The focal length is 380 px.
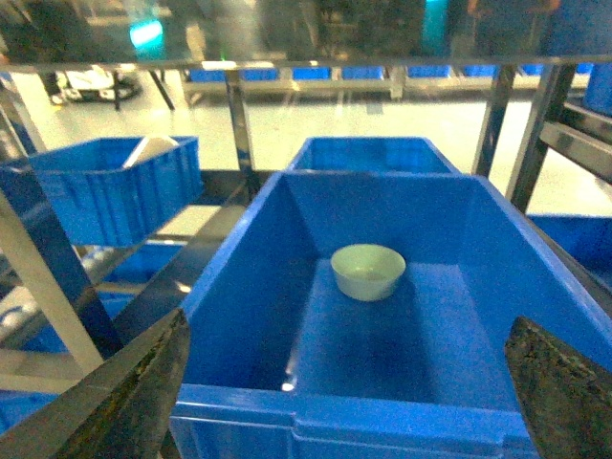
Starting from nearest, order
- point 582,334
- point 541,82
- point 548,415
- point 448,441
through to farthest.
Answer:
point 548,415 → point 448,441 → point 582,334 → point 541,82

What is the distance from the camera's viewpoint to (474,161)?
1.041 m

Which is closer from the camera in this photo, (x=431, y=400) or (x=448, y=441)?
(x=448, y=441)

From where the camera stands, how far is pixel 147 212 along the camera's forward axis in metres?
0.847

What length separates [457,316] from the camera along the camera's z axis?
576mm

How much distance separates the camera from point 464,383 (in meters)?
0.464

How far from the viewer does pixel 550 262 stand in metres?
0.388

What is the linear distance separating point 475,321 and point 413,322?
0.091 meters

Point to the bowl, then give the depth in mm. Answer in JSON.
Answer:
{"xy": [368, 271], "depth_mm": 670}

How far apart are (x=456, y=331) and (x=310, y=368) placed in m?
0.218

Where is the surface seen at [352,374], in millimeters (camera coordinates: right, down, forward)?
(50, 174, 487)

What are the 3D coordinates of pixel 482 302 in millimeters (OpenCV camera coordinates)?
(251, 96, 567)

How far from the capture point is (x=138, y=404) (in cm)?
7.5

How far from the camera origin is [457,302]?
1.993ft

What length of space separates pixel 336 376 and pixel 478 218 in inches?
13.31

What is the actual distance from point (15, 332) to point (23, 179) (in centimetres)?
37.7

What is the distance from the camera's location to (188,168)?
3.442 ft

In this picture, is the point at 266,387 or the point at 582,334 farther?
the point at 266,387
